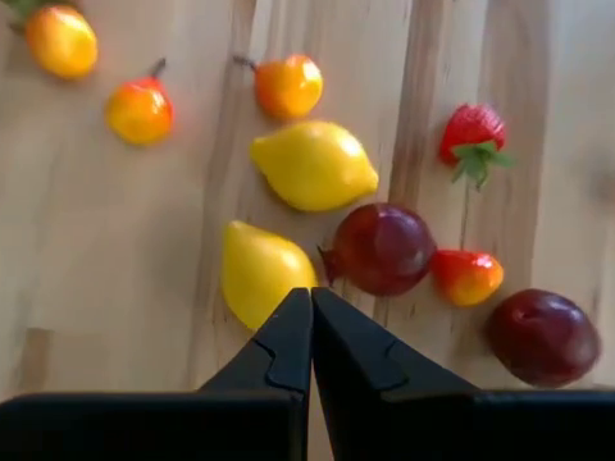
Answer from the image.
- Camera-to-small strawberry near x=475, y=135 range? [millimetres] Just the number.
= 214
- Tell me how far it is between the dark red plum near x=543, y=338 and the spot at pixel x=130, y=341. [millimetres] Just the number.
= 198
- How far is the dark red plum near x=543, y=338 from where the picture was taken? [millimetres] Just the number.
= 198
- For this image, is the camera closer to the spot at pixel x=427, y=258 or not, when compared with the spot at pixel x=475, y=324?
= yes
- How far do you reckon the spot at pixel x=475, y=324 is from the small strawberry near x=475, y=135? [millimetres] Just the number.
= 101
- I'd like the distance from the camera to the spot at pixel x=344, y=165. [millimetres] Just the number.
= 192
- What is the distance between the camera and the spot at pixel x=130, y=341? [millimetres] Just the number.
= 203
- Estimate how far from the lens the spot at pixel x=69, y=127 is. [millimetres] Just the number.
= 205
